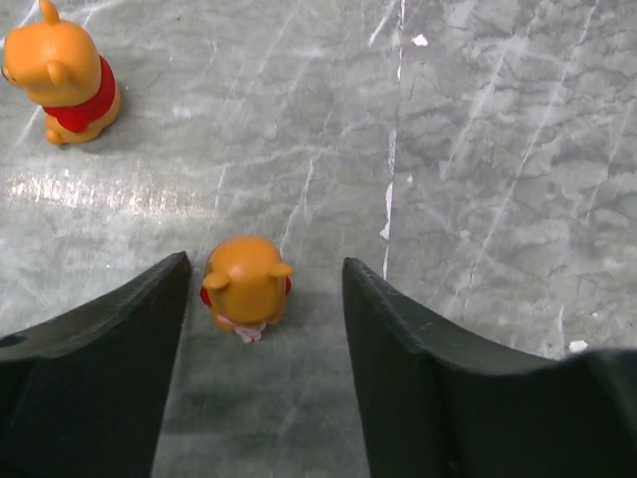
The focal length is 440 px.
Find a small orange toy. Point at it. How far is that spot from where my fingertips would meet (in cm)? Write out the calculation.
Where the fingertips would meet: pixel (263, 266), depth ≈ 14.9 cm
Small orange toy: pixel (54, 62), depth ≈ 11.5 cm
Forward = object depth - fingertip depth = 11.5 - 14.9 = -3.4 cm
Right of the fingertips ≈ -5.5 cm
Down from the fingertips ≈ -5.8 cm
Total distance = √(forward² + right² + down²) = √((-3.4)² + (-5.5)² + (-5.8)²) = 8.7 cm
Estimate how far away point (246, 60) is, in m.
0.173
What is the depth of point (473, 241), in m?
0.175
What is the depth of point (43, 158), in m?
0.158
